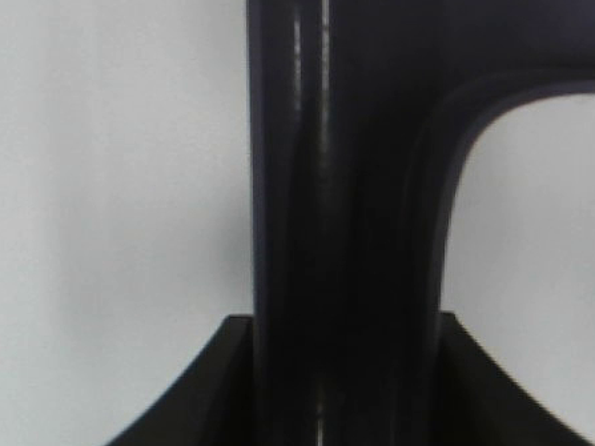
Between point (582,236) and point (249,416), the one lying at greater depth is point (582,236).
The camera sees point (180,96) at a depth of 18.6 centimeters.
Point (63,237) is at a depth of 19.3 centimeters.
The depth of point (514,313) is 19.7 centimeters.
